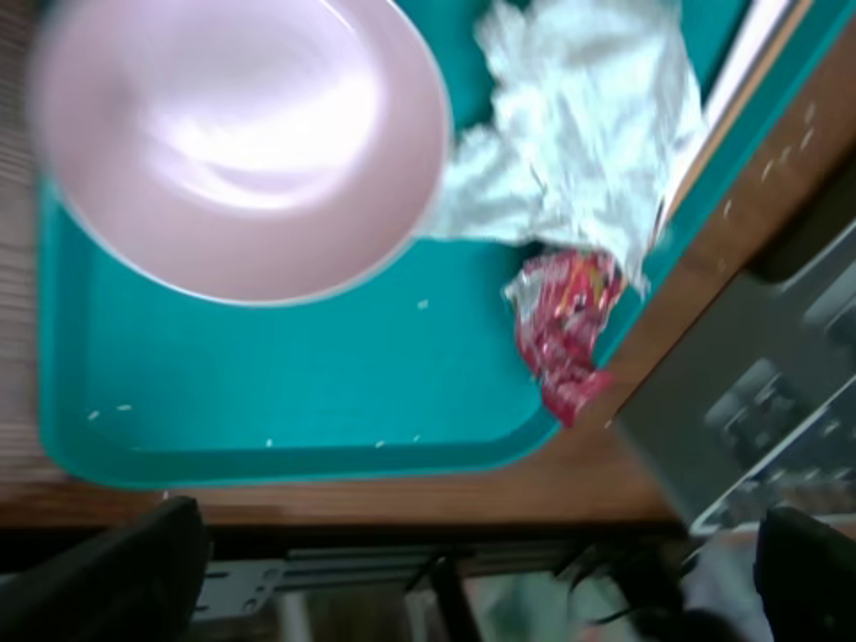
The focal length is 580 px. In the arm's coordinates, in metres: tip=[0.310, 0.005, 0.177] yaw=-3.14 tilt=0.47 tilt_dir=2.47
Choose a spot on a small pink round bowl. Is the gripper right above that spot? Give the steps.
Small pink round bowl: at (241, 116)
Where the gripper would land: (308, 110)
Error right in the picture ≈ -0.024 m
Error up in the picture ≈ 0.001 m
Picture right, in the arm's axes = (cos(yaw), sin(yaw)) = (cos(-3.14), sin(-3.14)) = (-1.000, -0.002)
Picture up, in the arm's axes = (-sin(yaw), cos(yaw)) = (0.002, -1.000)
Move = error right × picture right + error up × picture up = -0.024 × (-1.000, -0.002) + 0.001 × (0.002, -1.000) = (0.024, -0.001) m
Goal = tip + move = (0.310, 0.005) + (0.024, -0.001) = (0.334, 0.004) m
Distance to move = √(0.024² + (-0.001)²) = 0.024 m
Lined up (within 0.02 m)? 0.024 ≥ 0.02, so no
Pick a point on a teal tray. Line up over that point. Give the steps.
Teal tray: at (364, 384)
Where the gripper would land: (308, 110)
Error right in the picture ≈ 0.002 m
Error up in the picture ≈ -0.162 m
Picture right, in the arm's axes = (cos(yaw), sin(yaw)) = (cos(-3.14), sin(-3.14)) = (-1.000, -0.002)
Picture up, in the arm's axes = (-sin(yaw), cos(yaw)) = (0.002, -1.000)
Move = error right × picture right + error up × picture up = 0.002 × (-1.000, -0.002) + (-0.162) × (0.002, -1.000) = (-0.002, 0.162) m
Goal = tip + move = (0.310, 0.005) + (-0.002, 0.162) = (0.308, 0.167) m
Distance to move = √((-0.002)² + 0.162²) = 0.162 m
Lined up before the move (within 0.02 m)? 0.162 ≥ 0.02, so no
